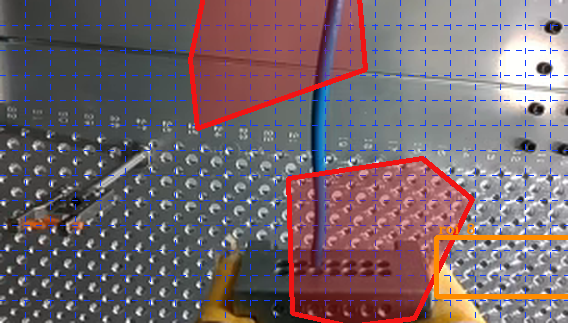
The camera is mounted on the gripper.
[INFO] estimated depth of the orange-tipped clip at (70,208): 31.8 cm.
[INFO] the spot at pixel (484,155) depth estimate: 43.4 cm.
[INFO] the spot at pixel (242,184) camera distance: 45.3 cm.
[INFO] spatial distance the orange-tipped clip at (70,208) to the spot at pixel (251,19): 19.2 cm.
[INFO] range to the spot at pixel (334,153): 44.2 cm.
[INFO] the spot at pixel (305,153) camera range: 44.3 cm.
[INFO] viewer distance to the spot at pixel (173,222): 46.4 cm.
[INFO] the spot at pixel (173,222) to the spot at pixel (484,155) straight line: 26.1 cm.
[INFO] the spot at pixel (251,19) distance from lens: 42.1 cm.
